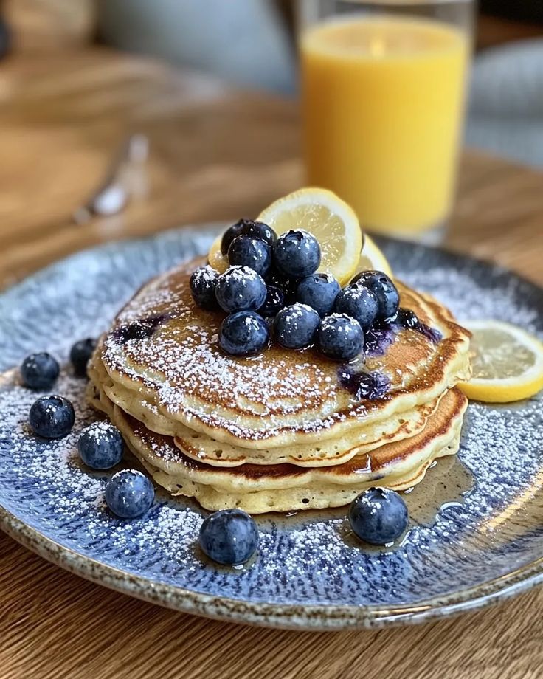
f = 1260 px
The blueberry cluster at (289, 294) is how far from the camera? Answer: 14.8in.
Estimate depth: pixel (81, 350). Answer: Maybe 16.2in.
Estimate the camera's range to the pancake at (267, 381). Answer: Approximately 14.1in.
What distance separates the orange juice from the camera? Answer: The camera is 21.9in from the orange juice.
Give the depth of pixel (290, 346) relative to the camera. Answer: It's roughly 14.3in from the lens.
